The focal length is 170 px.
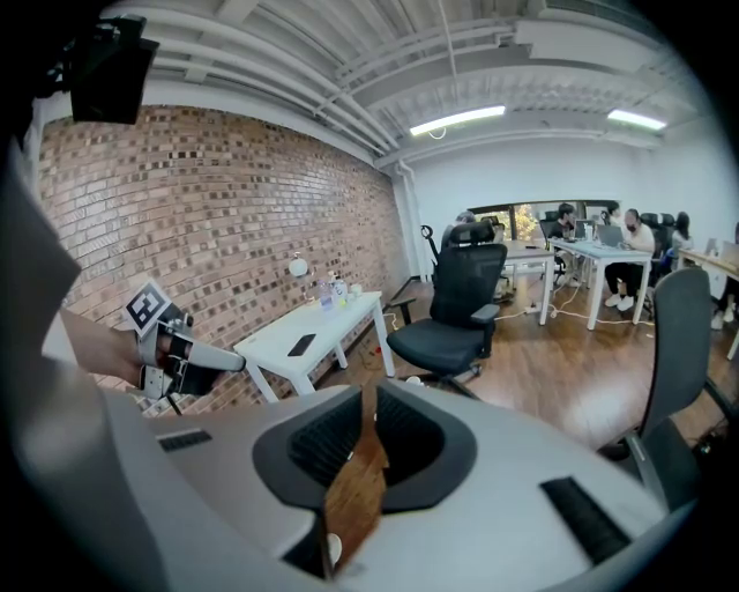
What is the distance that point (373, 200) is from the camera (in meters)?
2.522

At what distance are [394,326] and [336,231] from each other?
1346mm

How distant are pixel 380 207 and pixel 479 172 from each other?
82.89 inches

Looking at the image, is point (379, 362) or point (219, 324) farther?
point (379, 362)

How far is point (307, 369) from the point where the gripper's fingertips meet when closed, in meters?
0.605

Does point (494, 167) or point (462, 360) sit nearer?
point (462, 360)

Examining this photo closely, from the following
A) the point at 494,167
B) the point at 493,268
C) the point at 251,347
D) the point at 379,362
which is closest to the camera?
the point at 251,347

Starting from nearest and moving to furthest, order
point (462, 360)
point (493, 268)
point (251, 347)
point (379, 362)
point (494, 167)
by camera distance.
point (462, 360) < point (251, 347) < point (493, 268) < point (379, 362) < point (494, 167)

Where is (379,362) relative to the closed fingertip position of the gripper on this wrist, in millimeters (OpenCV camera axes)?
(107, 616, 1483)

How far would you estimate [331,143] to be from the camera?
1.726 meters

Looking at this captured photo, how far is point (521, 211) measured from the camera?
2519mm

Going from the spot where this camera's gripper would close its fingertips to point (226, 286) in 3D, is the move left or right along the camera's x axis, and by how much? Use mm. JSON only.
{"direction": "left", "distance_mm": 835}

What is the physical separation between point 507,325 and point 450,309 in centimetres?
102.2

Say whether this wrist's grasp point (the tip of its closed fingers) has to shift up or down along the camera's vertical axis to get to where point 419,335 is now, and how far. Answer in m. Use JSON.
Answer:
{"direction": "down", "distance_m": 0.206}

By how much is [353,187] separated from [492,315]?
7.173 feet

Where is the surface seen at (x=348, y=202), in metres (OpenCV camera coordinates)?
(-0.251, -1.085, 1.957)

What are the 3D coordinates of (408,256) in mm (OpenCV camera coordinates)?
(853, -791, 3668)

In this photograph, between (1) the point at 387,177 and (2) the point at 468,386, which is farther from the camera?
(1) the point at 387,177

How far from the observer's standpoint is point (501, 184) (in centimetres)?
247.3

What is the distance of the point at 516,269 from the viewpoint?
84.23 inches

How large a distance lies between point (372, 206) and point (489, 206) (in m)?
2.284

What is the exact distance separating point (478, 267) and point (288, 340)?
1217mm

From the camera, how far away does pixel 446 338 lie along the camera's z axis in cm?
91.9

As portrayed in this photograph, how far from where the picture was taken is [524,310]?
1.648 metres

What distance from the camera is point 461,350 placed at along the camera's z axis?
0.744 metres

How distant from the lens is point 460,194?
9.453 ft

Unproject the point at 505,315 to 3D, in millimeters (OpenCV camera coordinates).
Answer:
(1602, 265, 1725)
